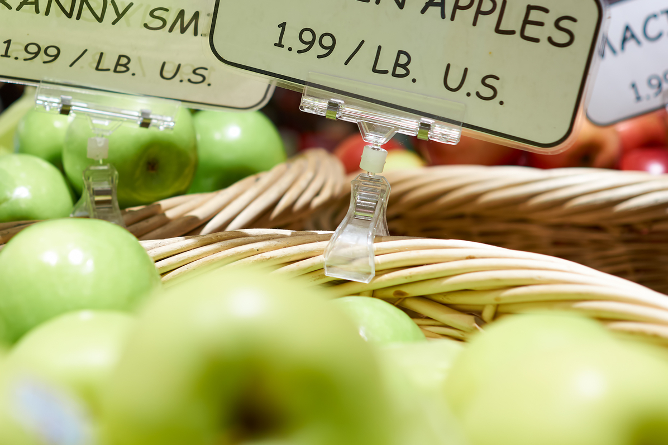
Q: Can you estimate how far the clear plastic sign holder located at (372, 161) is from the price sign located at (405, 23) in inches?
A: Around 2.7 inches.
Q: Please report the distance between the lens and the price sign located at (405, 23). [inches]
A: Around 22.3 inches.
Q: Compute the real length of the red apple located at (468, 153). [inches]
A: Around 2.8 inches.
